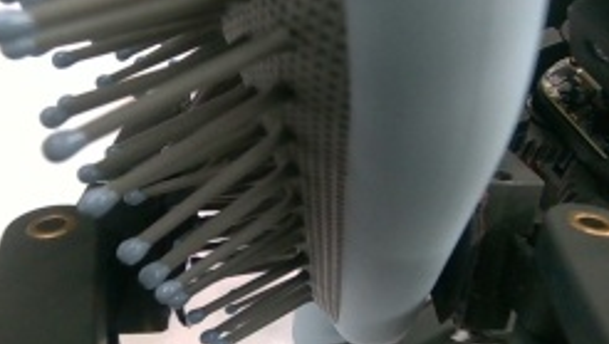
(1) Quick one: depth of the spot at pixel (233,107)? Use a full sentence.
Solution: Measured from the camera, the spot at pixel (233,107) is 6.8 centimeters away.
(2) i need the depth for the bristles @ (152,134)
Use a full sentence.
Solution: The bristles @ (152,134) is at a depth of 6.6 centimeters.
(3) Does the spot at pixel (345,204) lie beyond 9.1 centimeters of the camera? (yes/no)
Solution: No.
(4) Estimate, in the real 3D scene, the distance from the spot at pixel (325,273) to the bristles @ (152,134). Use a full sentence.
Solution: The distance from the spot at pixel (325,273) to the bristles @ (152,134) is 3.7 centimeters.
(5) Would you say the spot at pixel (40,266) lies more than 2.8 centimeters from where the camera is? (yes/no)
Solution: Yes.
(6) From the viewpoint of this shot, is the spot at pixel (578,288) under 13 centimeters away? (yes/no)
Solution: Yes.
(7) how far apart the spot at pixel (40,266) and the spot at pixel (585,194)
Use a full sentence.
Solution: The estimated distance from the spot at pixel (585,194) to the spot at pixel (40,266) is 14.3 centimeters.
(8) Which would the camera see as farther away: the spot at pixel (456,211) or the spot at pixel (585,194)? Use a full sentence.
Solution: Depth comparison of the spot at pixel (456,211) and the spot at pixel (585,194): the farther is the spot at pixel (585,194).
